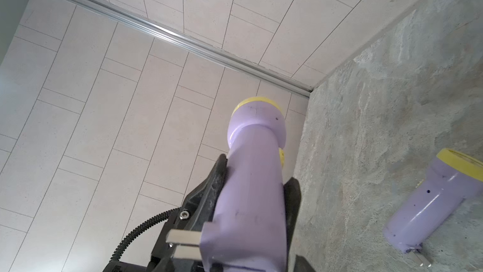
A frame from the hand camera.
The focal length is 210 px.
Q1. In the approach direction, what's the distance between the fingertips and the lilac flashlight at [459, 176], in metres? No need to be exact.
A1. Roughly 0.12 m.

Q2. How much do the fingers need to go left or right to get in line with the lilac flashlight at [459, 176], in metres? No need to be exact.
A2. About 0.23 m to the right, I think.

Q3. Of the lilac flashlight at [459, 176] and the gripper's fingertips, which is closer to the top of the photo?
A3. The lilac flashlight at [459, 176] is closer to the top edge than the gripper's fingertips.

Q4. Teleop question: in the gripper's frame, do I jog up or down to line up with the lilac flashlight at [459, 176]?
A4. Shift down.

